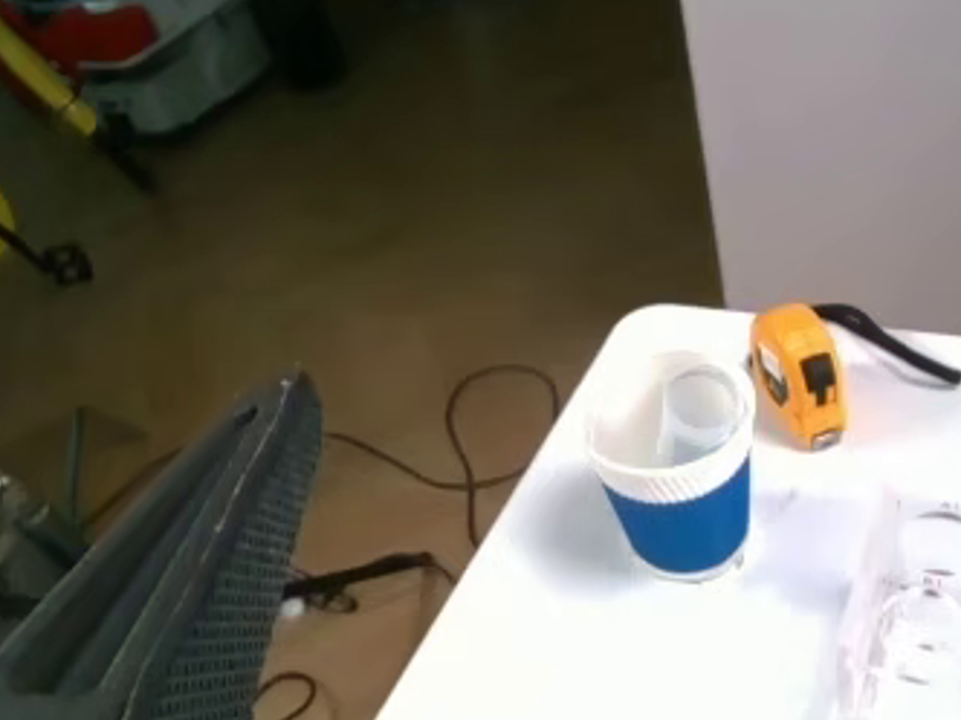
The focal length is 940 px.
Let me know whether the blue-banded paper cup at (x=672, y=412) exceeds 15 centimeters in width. Nope
